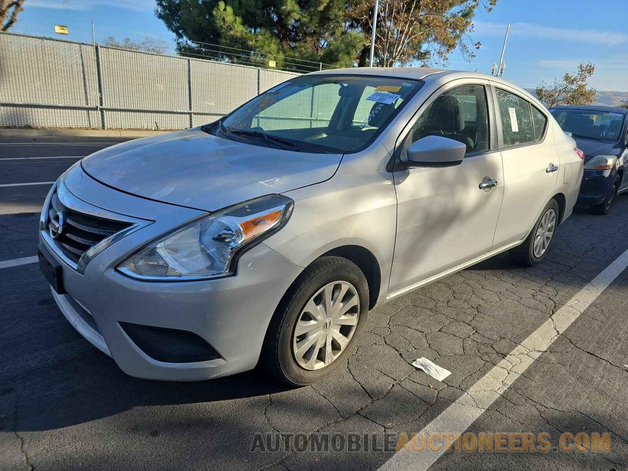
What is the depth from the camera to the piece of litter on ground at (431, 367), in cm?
279.7
